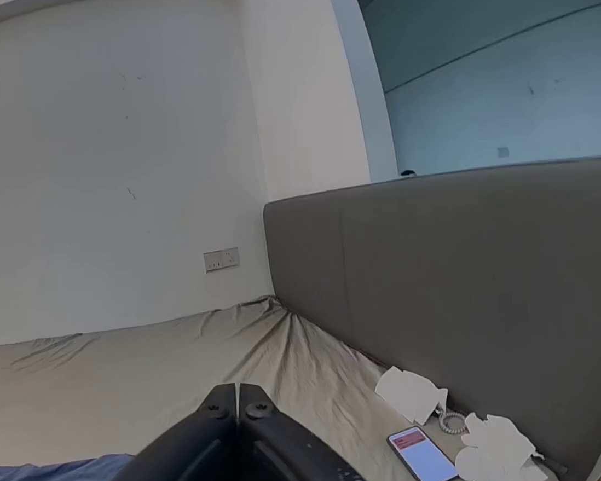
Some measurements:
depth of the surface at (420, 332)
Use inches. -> 25.6 in
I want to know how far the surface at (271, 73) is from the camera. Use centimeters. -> 128.6 cm
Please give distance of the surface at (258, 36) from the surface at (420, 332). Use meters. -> 1.448 m
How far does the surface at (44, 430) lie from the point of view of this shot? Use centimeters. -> 50.6 cm
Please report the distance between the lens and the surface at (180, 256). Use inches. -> 56.1 in
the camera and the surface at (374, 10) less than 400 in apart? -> Yes
